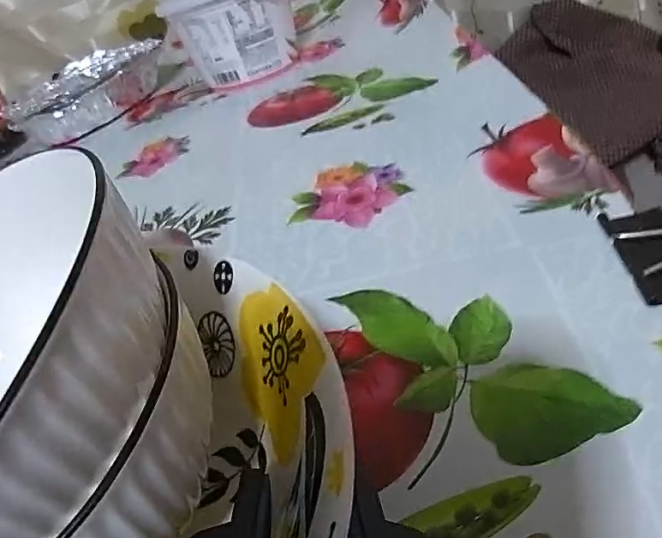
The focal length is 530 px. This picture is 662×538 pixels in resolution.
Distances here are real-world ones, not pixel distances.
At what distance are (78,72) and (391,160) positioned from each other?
0.46 m

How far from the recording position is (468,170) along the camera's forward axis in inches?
9.68

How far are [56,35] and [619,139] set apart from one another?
2.290ft

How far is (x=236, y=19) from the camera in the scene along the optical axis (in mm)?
379

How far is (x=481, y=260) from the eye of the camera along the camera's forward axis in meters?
0.20

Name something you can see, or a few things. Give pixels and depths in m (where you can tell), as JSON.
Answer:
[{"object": "brown cloth", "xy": [643, 100], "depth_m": 0.492}, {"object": "plate", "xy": [276, 359]}]

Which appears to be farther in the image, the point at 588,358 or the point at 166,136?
the point at 166,136

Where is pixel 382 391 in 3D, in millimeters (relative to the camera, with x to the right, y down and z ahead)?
(17, 39, 165)

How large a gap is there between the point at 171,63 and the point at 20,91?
270 millimetres

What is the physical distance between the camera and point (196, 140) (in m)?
0.36

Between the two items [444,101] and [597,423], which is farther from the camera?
[444,101]

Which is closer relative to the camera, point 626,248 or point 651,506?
point 651,506

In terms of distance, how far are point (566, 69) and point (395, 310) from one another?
543 mm

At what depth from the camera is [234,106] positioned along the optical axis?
393 millimetres

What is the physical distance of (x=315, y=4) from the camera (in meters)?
0.56

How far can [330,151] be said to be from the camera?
29.2cm

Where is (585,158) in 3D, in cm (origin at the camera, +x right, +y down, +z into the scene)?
(12.2, -5.7, 23.0)

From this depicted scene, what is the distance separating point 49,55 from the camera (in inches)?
24.03
